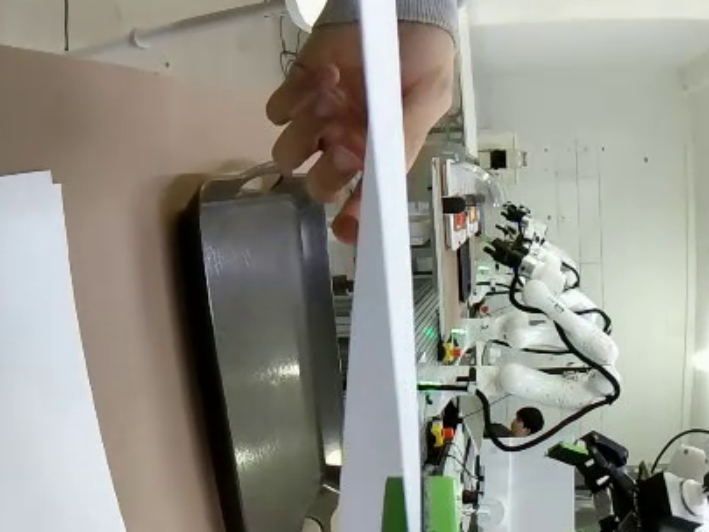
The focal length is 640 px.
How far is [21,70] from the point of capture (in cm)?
31.0

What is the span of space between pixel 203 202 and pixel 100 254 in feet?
0.426

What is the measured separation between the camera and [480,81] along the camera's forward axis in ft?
14.480

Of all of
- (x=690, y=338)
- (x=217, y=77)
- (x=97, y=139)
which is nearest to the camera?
(x=97, y=139)

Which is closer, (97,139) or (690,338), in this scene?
(97,139)

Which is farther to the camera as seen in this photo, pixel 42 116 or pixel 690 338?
pixel 690 338

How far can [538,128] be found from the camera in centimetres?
440.7

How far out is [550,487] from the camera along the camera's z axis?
7.144 ft

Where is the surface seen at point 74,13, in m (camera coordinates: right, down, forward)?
(-0.800, -0.727, 1.586)

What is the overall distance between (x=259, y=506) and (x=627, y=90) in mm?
4448

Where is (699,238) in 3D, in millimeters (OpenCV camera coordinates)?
(2540, -243, 4207)

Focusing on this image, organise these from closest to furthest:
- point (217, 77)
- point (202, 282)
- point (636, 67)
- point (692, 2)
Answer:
point (202, 282)
point (217, 77)
point (692, 2)
point (636, 67)

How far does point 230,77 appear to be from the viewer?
95.24 inches

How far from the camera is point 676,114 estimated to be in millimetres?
4150

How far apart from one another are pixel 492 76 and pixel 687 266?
2.057 metres

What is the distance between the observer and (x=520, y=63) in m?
4.215

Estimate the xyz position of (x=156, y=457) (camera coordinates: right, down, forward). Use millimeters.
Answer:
(-143, 134, 423)

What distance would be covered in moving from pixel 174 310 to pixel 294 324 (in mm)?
238

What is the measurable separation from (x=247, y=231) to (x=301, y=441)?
249 millimetres

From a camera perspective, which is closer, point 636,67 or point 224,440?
point 224,440

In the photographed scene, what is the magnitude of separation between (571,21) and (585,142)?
114.6 cm

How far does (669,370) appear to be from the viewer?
178.94 inches

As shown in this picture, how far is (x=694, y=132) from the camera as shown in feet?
13.522
